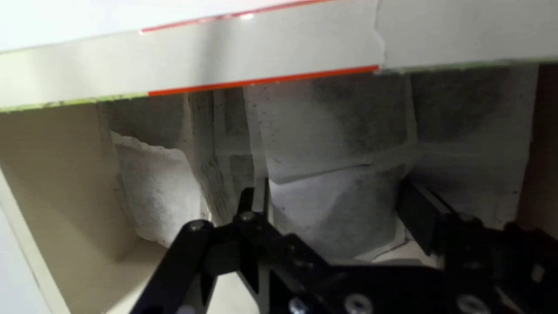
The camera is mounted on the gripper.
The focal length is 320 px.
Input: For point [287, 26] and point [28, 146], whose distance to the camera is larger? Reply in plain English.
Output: Point [28, 146] is further away.
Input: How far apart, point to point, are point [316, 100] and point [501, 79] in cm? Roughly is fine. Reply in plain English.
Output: Somewhere around 8 cm.
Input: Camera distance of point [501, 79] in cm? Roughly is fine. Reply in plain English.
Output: Estimated at 13 cm.
